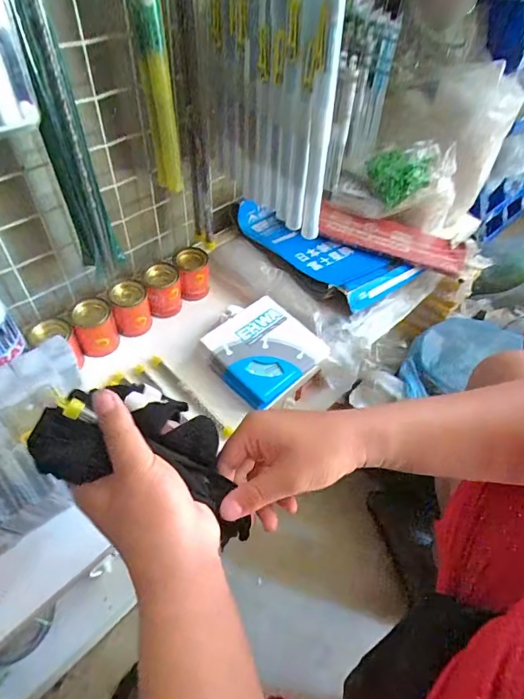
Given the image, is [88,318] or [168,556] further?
[88,318]

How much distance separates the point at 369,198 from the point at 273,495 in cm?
56.6

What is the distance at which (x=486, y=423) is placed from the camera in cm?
36.9

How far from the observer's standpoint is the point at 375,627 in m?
0.69

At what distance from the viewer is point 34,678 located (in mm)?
653

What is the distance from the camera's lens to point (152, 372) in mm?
561

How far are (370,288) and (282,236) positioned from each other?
0.17 metres

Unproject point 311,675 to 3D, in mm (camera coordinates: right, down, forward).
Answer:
(77, 509, 643)

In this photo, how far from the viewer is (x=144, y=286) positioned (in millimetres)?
588

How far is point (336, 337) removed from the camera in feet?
1.91

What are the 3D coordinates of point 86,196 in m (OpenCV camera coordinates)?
(-0.191, -0.166, 0.448)

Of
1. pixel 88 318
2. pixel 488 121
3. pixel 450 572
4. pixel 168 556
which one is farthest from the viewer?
pixel 488 121

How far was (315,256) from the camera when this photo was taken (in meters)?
0.67

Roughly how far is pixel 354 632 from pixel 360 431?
1.752 feet

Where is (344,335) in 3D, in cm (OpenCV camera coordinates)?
(11.7, -2.0, 58.6)

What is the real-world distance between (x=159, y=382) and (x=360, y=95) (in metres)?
0.50

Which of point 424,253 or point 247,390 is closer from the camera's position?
point 247,390

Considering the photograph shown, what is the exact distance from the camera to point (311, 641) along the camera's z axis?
66.9 cm

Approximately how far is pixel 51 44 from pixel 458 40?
53.0cm

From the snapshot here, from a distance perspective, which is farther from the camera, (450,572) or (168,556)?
(450,572)

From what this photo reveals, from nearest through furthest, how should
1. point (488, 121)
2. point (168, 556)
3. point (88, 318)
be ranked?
point (168, 556), point (88, 318), point (488, 121)

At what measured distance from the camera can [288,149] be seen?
0.46 m

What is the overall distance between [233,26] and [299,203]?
0.716ft
